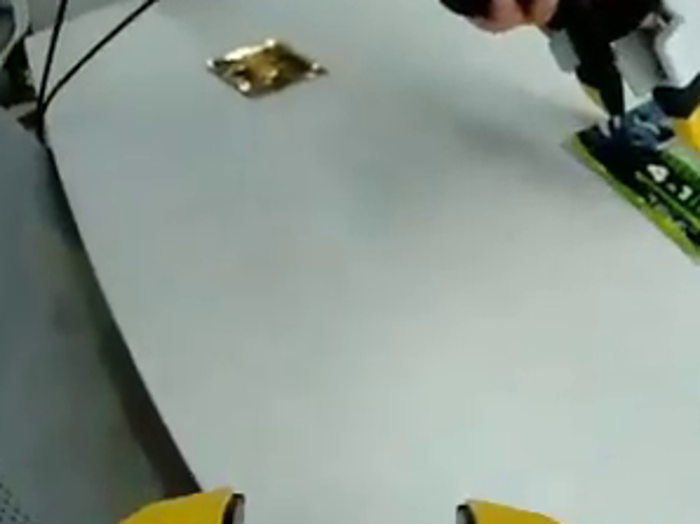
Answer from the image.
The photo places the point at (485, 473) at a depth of 163 millimetres.
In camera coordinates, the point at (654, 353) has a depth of 197 millimetres.
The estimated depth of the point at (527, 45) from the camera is 386 millimetres.
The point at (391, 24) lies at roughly 385 millimetres from the camera.
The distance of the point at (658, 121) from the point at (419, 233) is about 240 millimetres.
